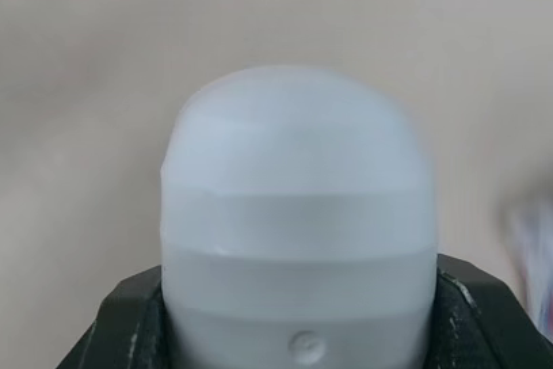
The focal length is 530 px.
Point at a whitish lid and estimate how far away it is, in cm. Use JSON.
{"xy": [294, 289], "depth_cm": 7.2}
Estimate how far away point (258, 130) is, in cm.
7.5
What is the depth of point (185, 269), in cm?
7.7
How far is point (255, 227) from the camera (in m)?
0.072
